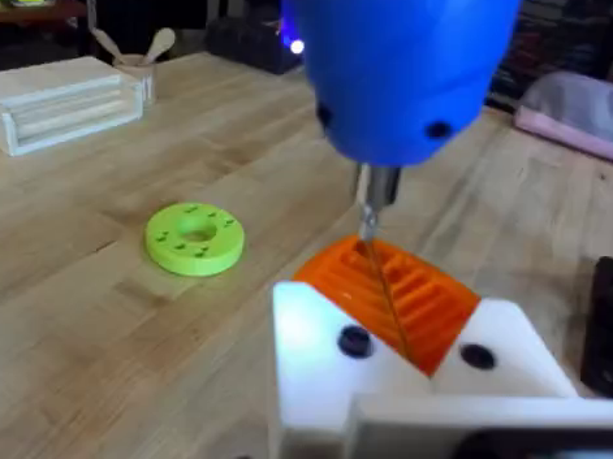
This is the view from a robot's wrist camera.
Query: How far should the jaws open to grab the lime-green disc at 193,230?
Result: about 8.9 centimetres
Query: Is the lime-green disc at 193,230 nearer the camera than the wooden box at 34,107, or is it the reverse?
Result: the lime-green disc
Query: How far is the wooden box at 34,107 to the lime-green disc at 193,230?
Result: about 26.6 centimetres
